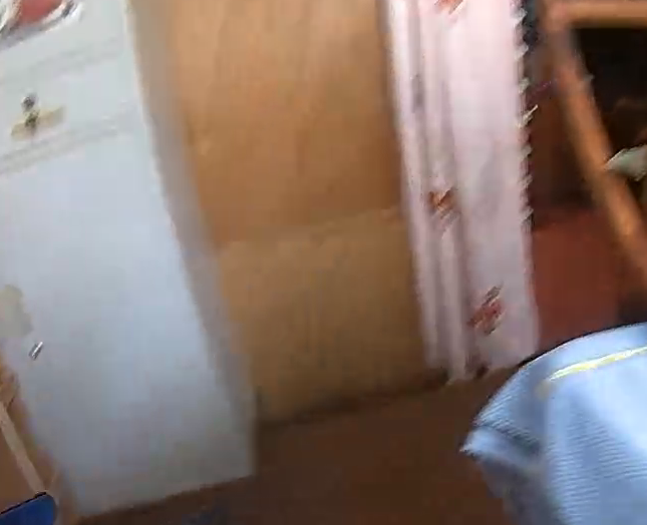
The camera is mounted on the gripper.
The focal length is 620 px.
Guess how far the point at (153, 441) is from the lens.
4.5 feet.

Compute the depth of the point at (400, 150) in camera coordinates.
5.2 feet.

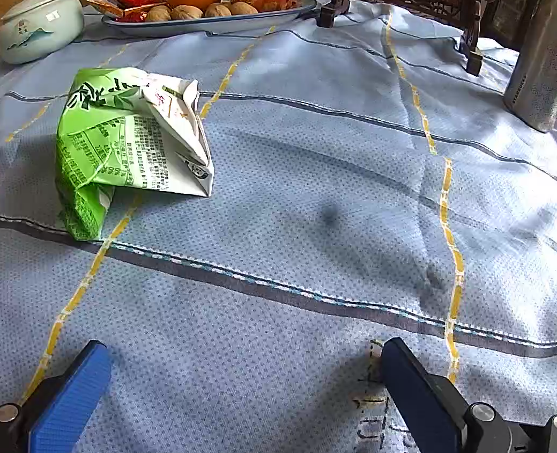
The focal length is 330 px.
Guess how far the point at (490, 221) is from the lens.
0.5 feet.

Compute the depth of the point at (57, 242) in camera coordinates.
0.4 feet.

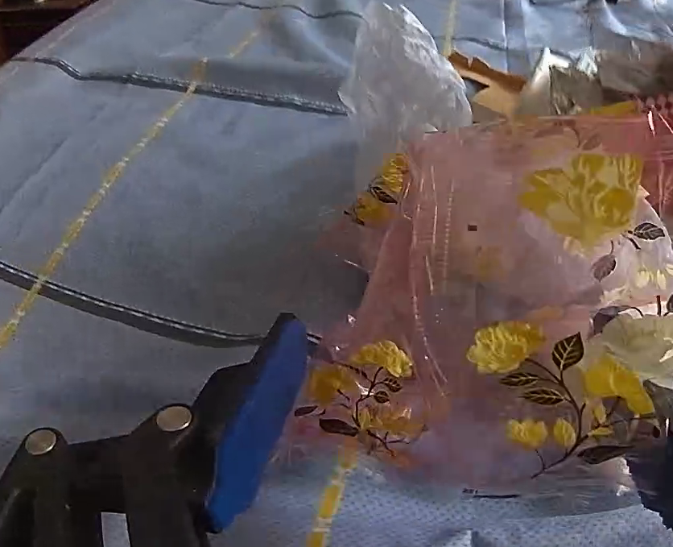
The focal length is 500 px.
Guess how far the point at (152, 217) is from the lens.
0.7 feet.

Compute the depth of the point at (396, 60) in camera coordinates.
0.5 feet.

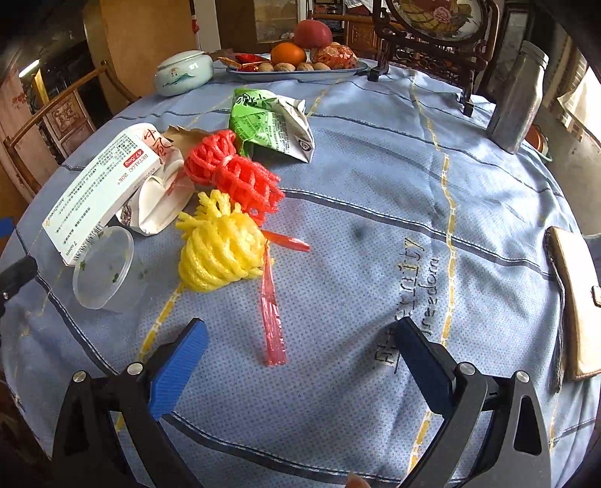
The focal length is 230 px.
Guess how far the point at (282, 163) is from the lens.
0.6 feet.

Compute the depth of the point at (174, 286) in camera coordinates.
0.4 feet.

